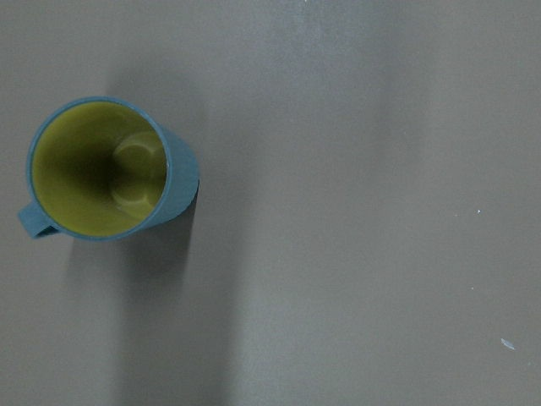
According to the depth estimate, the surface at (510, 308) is 12.5 in from the camera.
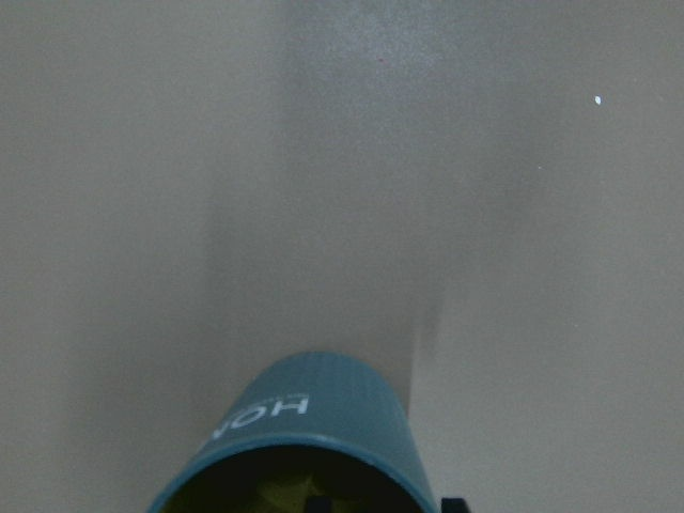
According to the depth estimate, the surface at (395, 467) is 5.2 in from the camera.
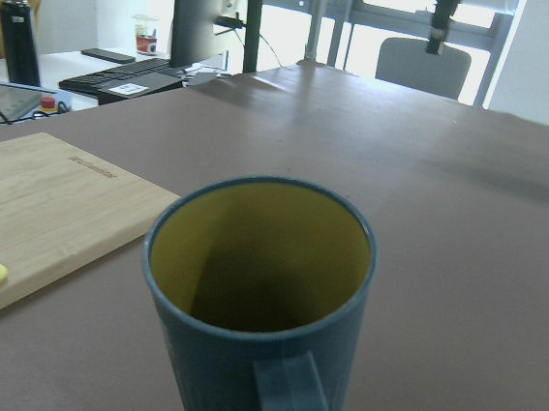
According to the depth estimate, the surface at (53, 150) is 19.4 in from the camera.
